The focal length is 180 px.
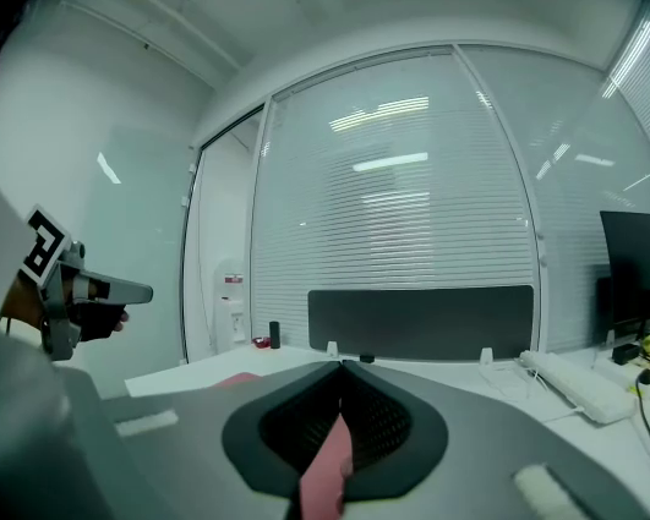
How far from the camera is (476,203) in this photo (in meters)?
0.51

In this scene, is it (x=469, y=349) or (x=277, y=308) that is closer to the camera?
(x=469, y=349)

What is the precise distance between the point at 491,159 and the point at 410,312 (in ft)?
2.13

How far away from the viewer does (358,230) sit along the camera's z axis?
0.70 metres

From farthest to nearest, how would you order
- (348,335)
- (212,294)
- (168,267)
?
1. (212,294)
2. (168,267)
3. (348,335)

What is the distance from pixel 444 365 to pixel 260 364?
2.046 feet

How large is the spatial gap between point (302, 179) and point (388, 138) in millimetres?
423

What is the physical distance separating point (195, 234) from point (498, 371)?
243.1 centimetres

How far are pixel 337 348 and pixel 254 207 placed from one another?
0.83 meters

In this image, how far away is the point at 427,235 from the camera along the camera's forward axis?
57.9 cm

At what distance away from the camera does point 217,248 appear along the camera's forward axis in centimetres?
199.7

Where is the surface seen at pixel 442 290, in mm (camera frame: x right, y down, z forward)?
(368, 93, 510)

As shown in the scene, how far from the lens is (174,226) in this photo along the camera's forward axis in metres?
1.37

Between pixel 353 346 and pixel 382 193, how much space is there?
0.58 metres

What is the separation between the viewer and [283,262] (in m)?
0.85

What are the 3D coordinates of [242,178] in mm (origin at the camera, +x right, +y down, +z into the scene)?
(-1110, -1107, 2325)

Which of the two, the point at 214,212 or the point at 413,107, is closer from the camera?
the point at 413,107

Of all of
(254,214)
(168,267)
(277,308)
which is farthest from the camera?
(168,267)

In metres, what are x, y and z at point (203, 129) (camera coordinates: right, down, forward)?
(-1.271, -1.363, 1.546)

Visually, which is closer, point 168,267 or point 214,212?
point 168,267

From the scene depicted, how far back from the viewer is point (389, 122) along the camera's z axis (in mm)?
686

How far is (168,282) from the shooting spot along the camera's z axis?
129.9 centimetres

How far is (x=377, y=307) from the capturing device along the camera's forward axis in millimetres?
596
